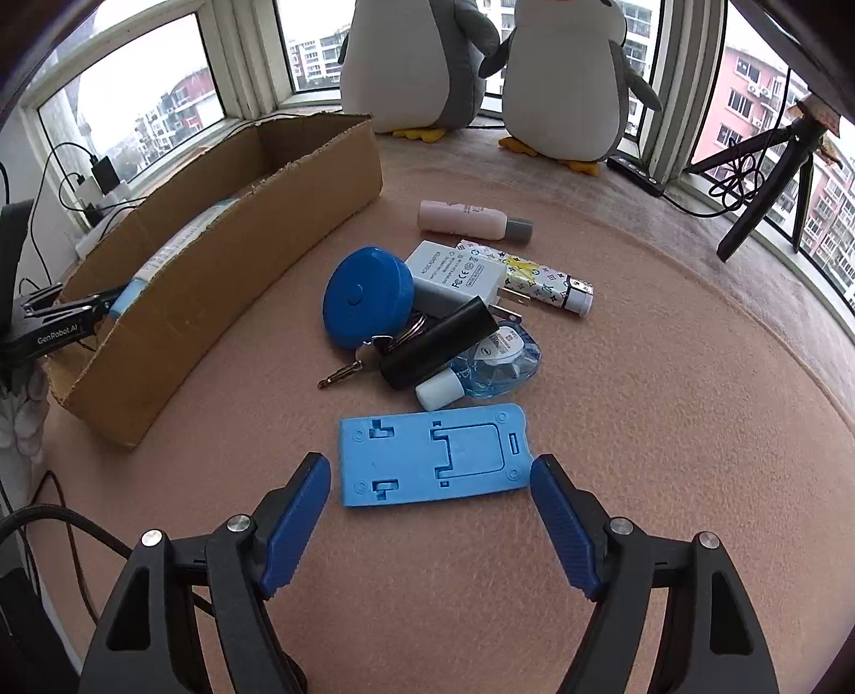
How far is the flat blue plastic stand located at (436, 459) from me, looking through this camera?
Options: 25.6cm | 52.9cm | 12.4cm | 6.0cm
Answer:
12.4cm
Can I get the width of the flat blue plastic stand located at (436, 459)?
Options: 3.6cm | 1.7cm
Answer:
3.6cm
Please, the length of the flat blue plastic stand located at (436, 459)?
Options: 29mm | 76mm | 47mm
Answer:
76mm
